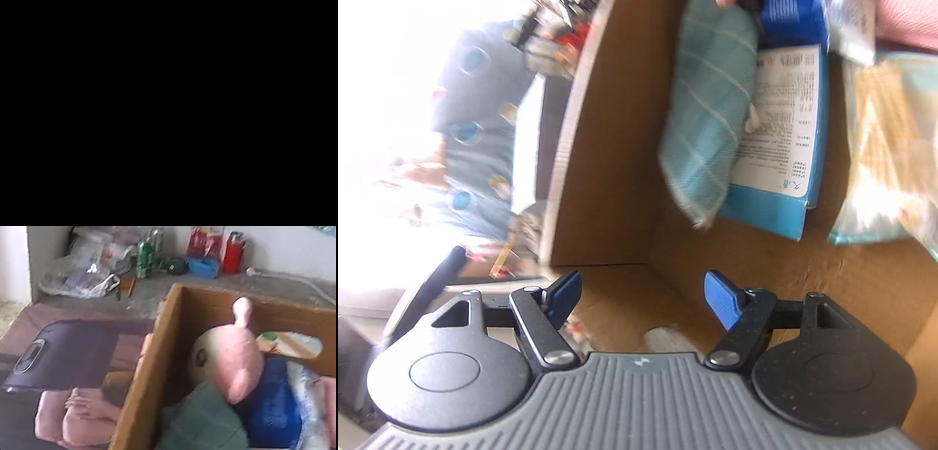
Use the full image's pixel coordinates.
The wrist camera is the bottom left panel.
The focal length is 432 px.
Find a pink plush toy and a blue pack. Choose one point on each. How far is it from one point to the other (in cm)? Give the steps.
Pink plush toy: pixel (234, 362), depth: about 44.0 cm
Blue pack: pixel (274, 408), depth: about 44.7 cm
Difference across the image: about 6.3 cm
Depth difference = 44.7 - 44.0 = 0.7 cm
Distance = sqrt(difference across the image^2 + depth difference^2) = sqrt(6.3^2 + 0.7^2) = 6.3 cm
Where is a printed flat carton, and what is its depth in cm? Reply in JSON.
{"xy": [42, 396], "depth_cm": 53.9}
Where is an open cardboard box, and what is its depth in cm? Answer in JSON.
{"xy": [133, 419], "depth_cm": 31.1}
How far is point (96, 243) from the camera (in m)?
1.650
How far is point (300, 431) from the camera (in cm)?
43.6
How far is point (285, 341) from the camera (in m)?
0.513
